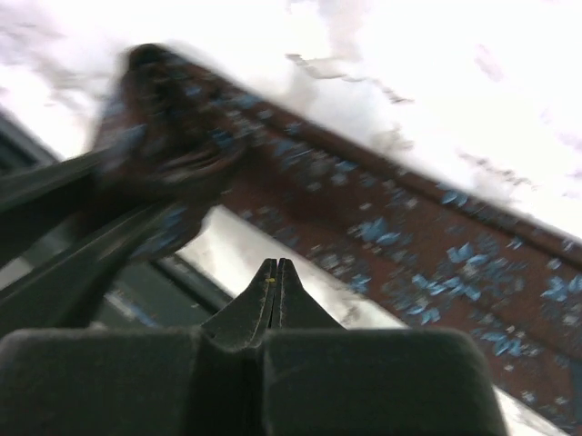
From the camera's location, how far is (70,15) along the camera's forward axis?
17.7cm

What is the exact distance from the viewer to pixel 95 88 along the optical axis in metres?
0.194

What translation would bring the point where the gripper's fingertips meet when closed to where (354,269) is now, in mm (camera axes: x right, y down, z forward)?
(35, 4, 21)

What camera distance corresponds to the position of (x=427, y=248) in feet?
0.491

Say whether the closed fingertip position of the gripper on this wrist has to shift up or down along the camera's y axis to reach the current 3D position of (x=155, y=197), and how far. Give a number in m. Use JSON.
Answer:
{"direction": "up", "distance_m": 0.028}

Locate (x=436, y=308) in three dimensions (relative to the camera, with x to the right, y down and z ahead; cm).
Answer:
(6.5, 4.0, 16.0)

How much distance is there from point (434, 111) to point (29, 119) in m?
0.252

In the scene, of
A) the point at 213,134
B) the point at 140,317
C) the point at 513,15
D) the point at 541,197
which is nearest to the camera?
the point at 513,15

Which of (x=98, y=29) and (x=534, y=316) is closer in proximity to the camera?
(x=534, y=316)

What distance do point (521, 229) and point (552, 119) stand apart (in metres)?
0.040

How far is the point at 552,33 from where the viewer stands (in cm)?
10.3

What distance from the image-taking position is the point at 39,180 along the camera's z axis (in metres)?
0.104

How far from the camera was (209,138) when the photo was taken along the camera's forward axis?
15.5 cm

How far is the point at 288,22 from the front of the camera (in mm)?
134

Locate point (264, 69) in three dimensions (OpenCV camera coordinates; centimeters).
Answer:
(-1.2, -6.2, 14.7)

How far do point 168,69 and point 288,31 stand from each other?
0.058m

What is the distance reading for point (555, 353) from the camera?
147 millimetres

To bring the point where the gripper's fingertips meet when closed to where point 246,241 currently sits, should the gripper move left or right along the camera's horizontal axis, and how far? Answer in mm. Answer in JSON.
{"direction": "left", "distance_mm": 20}

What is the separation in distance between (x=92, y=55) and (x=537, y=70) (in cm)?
19.9

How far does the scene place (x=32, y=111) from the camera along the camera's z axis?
0.230 m

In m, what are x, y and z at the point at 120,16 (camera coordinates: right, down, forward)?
(-0.081, -0.095, 0.165)

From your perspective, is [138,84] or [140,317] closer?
[138,84]

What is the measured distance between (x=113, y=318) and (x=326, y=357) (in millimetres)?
338

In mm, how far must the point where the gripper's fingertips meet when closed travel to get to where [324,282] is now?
49

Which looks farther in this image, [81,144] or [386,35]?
[81,144]

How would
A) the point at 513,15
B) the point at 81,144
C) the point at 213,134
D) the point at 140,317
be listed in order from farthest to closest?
the point at 140,317
the point at 81,144
the point at 213,134
the point at 513,15
